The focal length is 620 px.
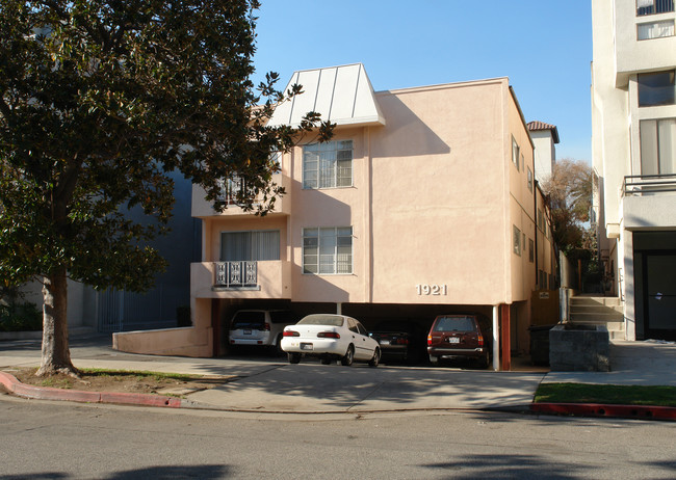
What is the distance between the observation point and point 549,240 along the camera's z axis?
39688mm

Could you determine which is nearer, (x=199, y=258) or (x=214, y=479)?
(x=214, y=479)

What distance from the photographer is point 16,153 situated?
11.3m

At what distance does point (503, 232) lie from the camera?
20234 mm

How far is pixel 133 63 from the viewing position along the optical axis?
10992 millimetres

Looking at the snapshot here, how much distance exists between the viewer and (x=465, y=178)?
20797 millimetres

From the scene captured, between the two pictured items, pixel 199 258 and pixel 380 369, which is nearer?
pixel 380 369

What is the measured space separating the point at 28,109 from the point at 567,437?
10.3m

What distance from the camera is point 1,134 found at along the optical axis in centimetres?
1080

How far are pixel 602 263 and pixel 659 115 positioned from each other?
50.9ft

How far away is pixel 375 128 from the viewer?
21.8 metres

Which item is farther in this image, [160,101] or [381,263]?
[381,263]

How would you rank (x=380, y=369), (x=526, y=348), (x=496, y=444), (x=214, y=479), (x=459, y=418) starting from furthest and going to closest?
(x=526, y=348), (x=380, y=369), (x=459, y=418), (x=496, y=444), (x=214, y=479)

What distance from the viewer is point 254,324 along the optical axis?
2195 centimetres

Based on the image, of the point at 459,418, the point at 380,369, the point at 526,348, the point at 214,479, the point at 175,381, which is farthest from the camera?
the point at 526,348

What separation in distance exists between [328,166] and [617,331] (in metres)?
11.1

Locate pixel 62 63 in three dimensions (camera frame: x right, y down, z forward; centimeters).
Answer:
(-492, -315, 1100)

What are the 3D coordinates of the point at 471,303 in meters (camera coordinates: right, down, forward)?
(4.44, 2.12, 20.44)

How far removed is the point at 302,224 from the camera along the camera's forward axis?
22.6 meters

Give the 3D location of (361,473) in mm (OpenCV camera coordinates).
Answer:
(233, 2327, 6133)

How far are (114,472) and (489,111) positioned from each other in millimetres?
17526

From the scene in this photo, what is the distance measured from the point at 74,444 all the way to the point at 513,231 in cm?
1701

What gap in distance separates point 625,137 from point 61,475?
72.0 ft
